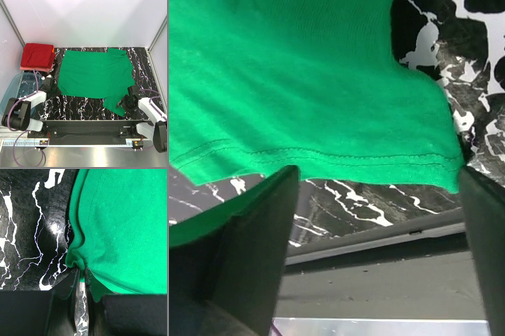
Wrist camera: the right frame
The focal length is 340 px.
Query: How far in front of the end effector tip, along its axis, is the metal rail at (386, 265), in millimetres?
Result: 9
